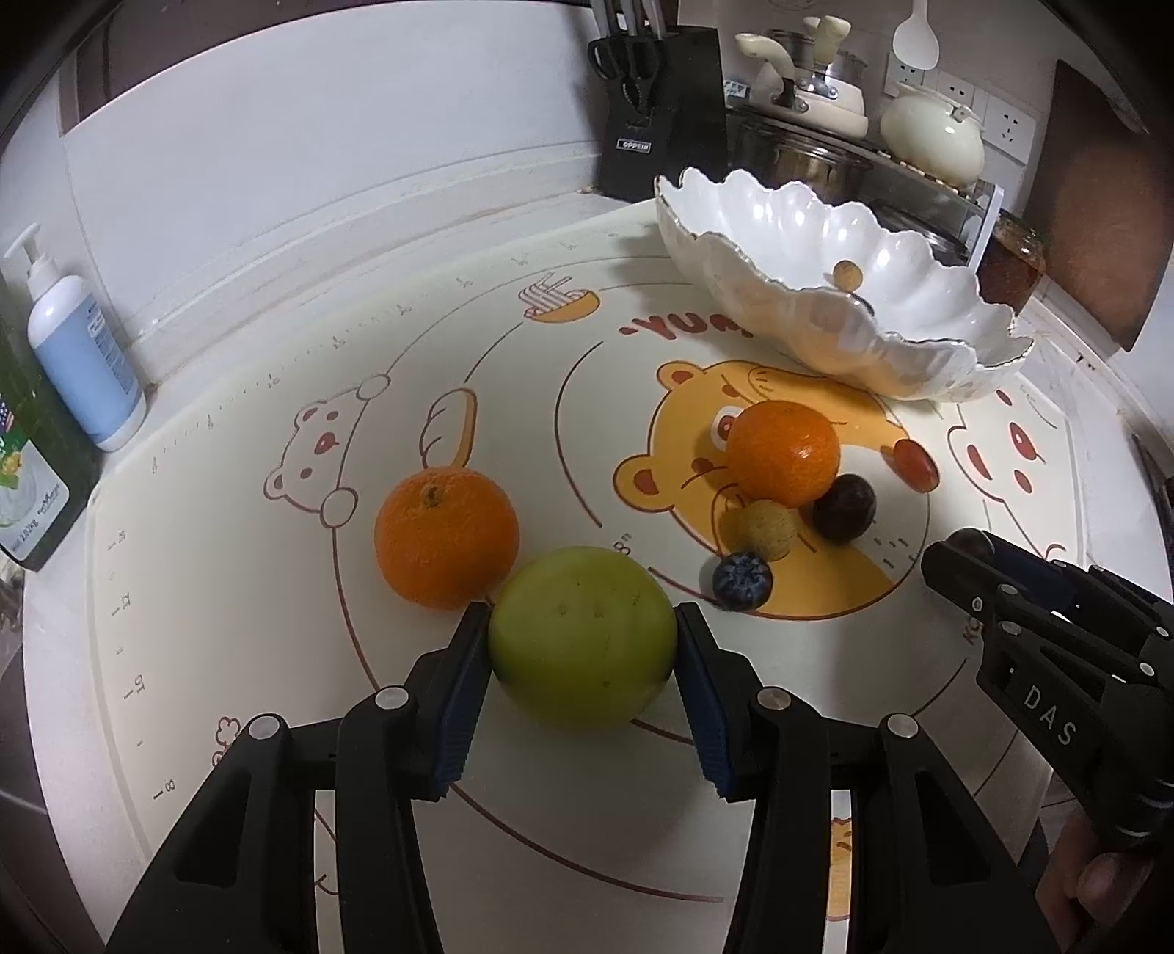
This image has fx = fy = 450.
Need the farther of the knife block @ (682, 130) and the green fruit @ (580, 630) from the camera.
knife block
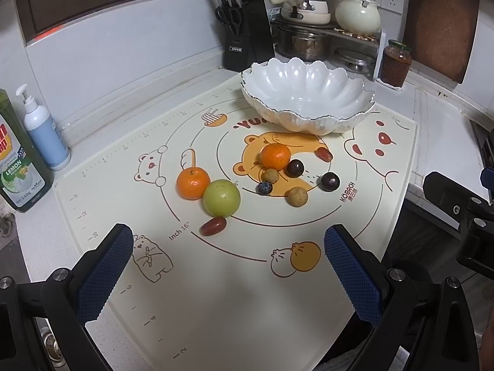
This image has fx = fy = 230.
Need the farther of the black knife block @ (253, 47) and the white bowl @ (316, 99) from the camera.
black knife block
